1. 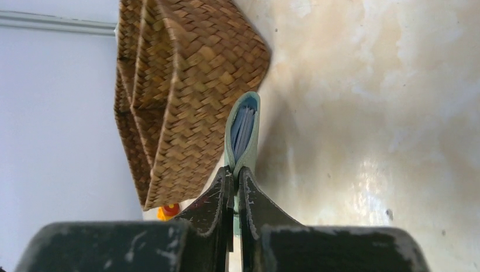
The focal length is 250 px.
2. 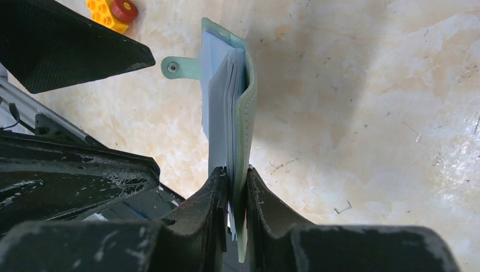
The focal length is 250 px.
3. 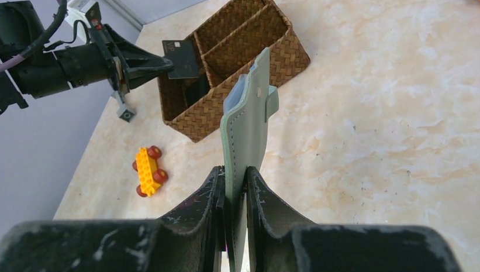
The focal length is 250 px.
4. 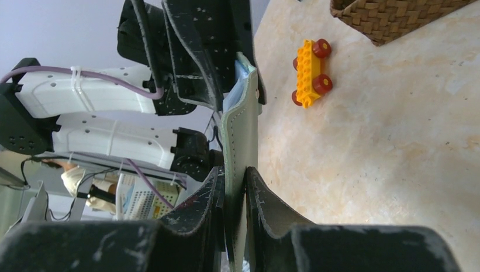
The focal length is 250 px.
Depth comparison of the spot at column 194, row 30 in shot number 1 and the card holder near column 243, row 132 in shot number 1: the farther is the spot at column 194, row 30 in shot number 1.
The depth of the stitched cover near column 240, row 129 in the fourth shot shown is 12.2 cm.
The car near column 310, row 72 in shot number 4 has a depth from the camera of 37.0 cm.
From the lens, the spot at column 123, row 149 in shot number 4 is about 44.4 cm away.
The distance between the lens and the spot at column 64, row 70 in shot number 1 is 71.4 cm.
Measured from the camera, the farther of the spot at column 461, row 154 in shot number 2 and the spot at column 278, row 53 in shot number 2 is the spot at column 278, row 53 in shot number 2.
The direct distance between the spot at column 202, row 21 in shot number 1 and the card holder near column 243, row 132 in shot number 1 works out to 9.8 cm.
